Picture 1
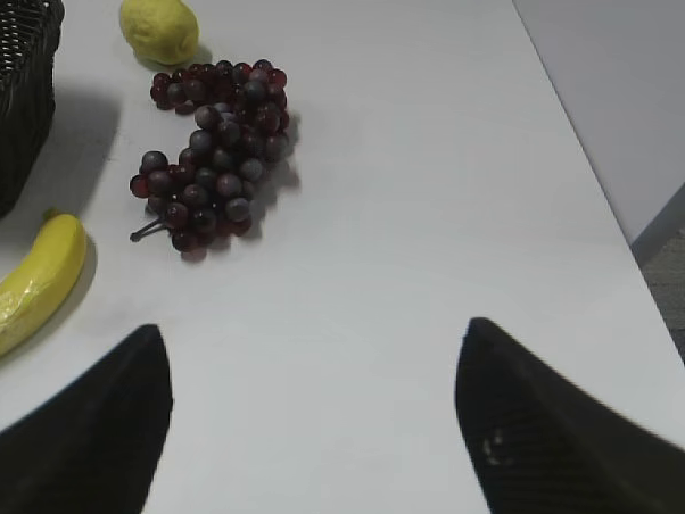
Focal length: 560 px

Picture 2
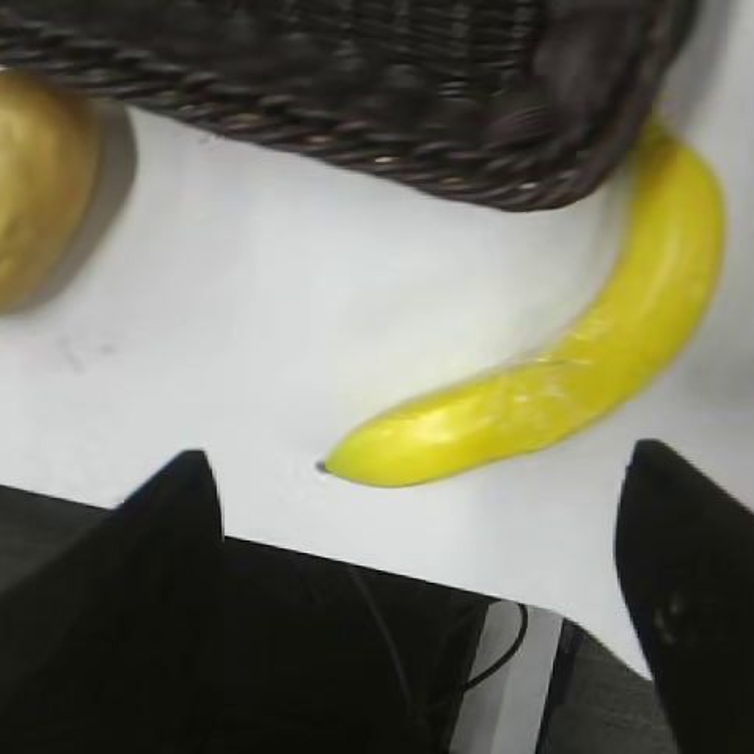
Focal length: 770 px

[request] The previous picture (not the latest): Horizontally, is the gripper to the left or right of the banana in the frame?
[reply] Right
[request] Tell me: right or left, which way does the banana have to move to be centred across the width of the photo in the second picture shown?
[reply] Left
